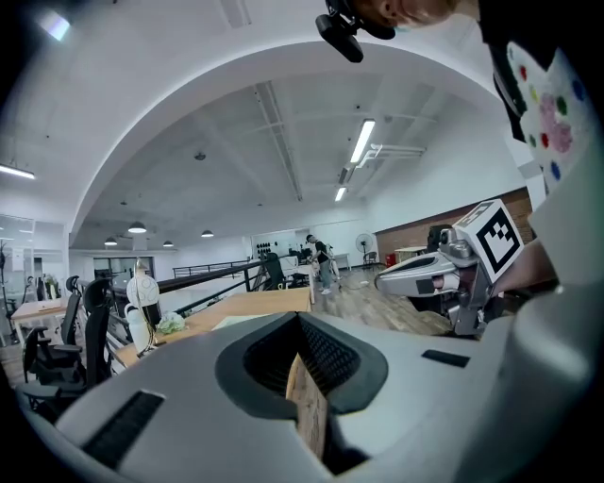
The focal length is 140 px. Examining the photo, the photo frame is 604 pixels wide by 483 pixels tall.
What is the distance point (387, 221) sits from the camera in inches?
183.53

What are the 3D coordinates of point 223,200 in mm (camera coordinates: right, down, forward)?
(-3016, -1587, 5103)

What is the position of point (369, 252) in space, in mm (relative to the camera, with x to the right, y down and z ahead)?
(3010, 508, 5787)

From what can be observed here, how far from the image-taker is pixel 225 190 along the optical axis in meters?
4.479

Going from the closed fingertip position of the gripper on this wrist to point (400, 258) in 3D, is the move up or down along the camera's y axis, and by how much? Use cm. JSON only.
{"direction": "down", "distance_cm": 46.1}

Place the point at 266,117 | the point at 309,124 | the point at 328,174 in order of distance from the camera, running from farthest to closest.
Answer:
the point at 328,174 > the point at 309,124 > the point at 266,117

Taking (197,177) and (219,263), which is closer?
(197,177)

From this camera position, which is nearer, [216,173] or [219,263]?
[216,173]

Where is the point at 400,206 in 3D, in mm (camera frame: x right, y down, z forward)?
(3067, -1055, 3748)

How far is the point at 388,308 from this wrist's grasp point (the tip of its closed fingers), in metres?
2.687

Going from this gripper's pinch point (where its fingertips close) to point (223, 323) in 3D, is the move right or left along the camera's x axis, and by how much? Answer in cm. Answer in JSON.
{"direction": "left", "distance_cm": 40.2}

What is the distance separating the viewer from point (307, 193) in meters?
5.754

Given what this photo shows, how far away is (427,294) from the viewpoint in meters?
0.127

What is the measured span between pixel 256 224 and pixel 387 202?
5379 millimetres

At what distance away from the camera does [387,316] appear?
180.9cm

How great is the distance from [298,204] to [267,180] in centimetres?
216.9

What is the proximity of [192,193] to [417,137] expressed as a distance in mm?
6792

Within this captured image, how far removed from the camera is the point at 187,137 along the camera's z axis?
6.890ft

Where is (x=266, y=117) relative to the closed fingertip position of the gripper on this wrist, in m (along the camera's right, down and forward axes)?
(-0.582, -2.190, 1.862)

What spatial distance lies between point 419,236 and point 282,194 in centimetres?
492.7

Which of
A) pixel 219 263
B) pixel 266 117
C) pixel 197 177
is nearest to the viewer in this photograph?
pixel 266 117

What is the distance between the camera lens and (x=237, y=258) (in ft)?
19.829

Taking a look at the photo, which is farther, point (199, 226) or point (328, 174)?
point (199, 226)

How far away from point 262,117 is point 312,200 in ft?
14.363

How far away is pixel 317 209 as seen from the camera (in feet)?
20.714

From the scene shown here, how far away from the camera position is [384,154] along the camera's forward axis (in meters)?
2.595

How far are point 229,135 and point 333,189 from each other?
4.191m
